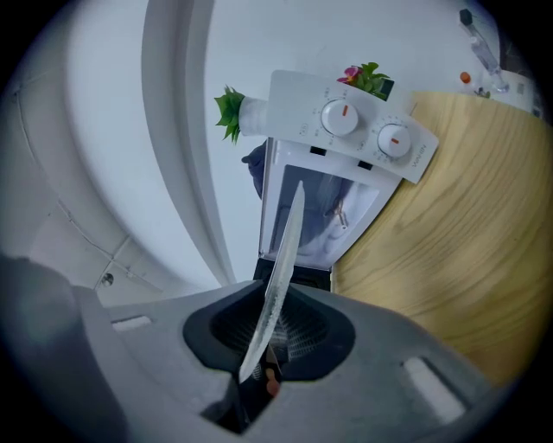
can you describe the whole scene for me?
a grey gripper fills the bottom of a round fisheye view, with a long, thin, pale blade-shaped piece sticking up in the middle. beyond it there's a white appliance with a dark window and two knobs, with greenery and a pink flower near it. a light wood tabletop curves along the right, and the walls around are white.

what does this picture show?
a fisheye view over a gripper, looking at a white microwave-style appliance with two dials by a wooden tabletop, with small plants behind it.

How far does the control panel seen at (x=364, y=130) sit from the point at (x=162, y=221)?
Roughly 1.030 m in a straight line.

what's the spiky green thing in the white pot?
it's a small potted plant, possibly a fake one.

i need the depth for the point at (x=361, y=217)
It's roughly 0.247 m from the lens.

